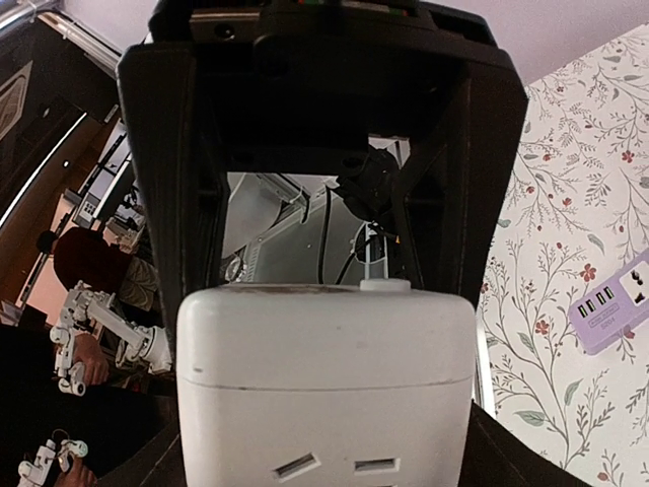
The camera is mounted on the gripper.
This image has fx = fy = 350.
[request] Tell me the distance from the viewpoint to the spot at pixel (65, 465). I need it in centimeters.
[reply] 51
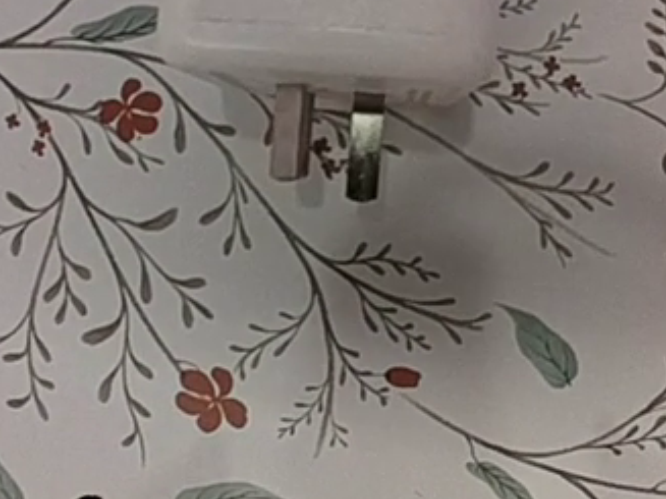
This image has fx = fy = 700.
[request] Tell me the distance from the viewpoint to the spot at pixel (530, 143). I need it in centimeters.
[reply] 16
